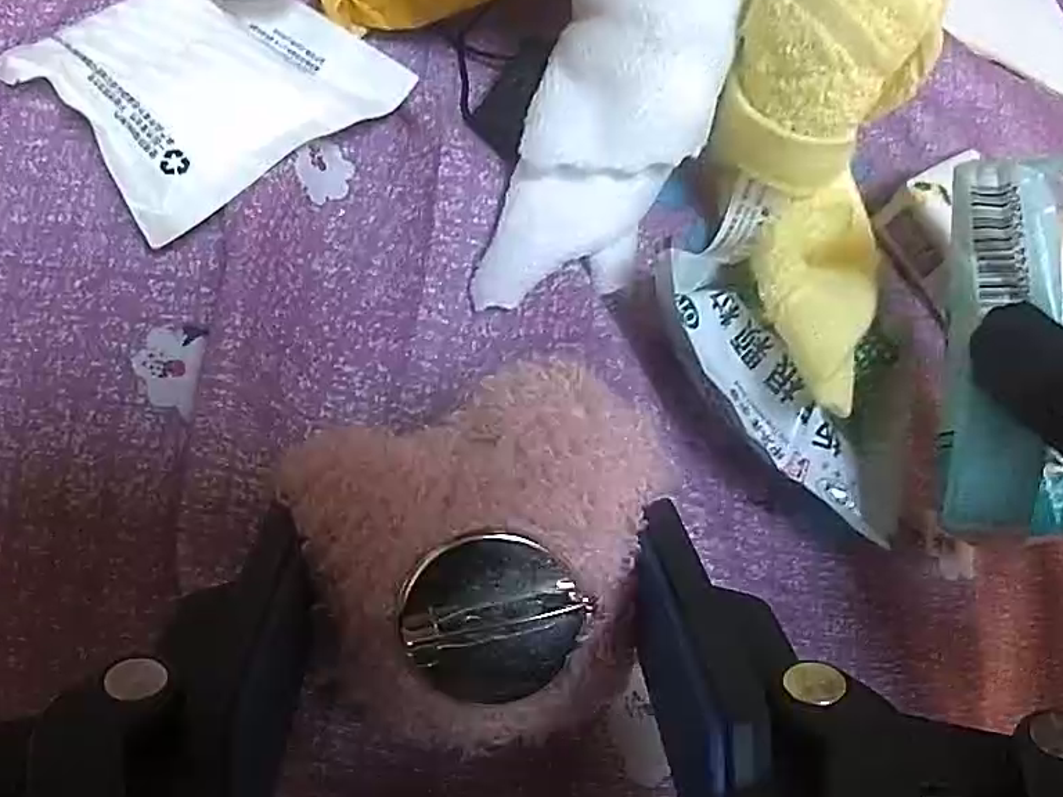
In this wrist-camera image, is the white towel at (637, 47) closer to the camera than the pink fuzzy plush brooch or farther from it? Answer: farther
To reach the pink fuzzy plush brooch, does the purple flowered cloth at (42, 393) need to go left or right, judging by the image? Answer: right
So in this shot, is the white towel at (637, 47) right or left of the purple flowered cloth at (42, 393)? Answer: right
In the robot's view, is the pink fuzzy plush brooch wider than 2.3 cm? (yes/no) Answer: yes
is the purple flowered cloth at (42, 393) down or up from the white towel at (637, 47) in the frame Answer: down
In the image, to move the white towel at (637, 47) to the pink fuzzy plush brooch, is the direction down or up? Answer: down
